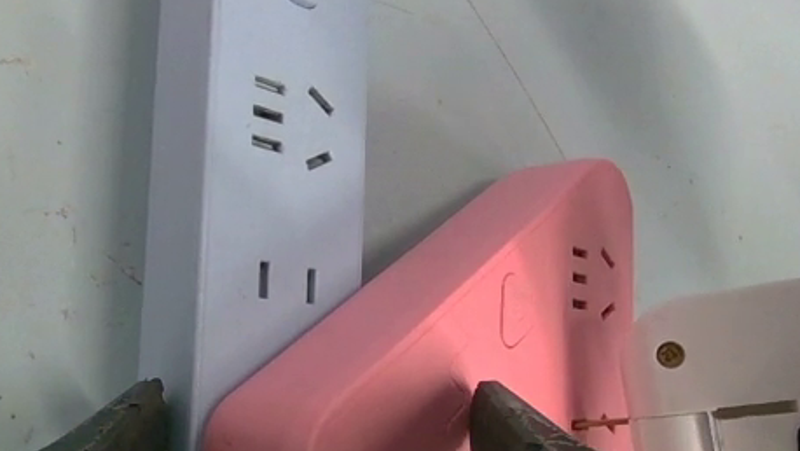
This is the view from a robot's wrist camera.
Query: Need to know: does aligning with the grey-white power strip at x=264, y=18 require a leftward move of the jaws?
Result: yes
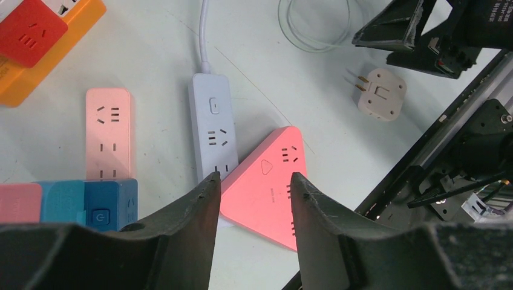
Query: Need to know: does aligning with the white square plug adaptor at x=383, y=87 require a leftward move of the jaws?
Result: no
